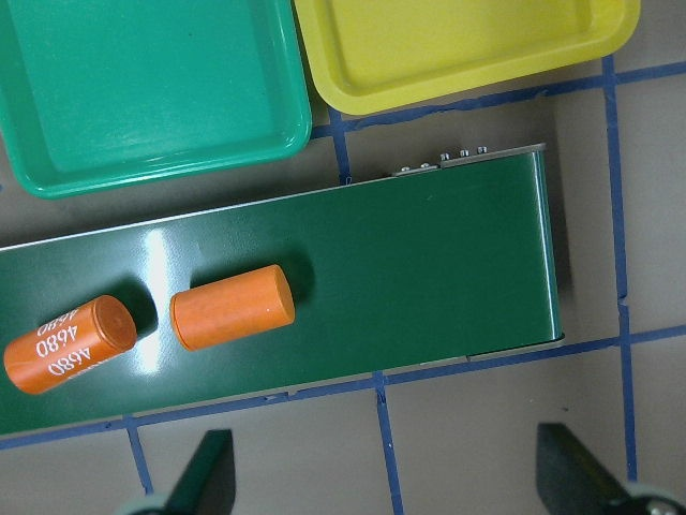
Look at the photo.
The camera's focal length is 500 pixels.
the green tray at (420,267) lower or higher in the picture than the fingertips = Higher.
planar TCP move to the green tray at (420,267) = Right by 5 cm, then up by 3 cm.
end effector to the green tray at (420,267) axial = 23 cm.
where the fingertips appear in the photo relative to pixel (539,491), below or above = Above.
